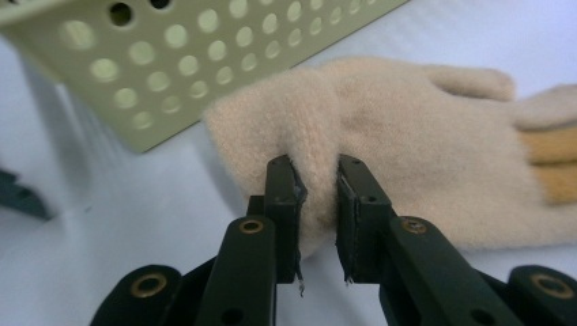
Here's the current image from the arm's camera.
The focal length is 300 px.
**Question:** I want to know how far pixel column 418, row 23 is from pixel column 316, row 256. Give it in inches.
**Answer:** Approx. 6.7 in

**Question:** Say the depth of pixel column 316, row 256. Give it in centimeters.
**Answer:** Approx. 12.0 cm

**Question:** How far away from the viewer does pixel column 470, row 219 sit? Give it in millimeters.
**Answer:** Approx. 102 mm

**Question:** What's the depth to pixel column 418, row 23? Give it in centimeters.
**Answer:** Approx. 19.7 cm

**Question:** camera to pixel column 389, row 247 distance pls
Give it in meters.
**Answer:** Approx. 0.069 m

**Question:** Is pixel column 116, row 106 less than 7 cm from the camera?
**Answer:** No

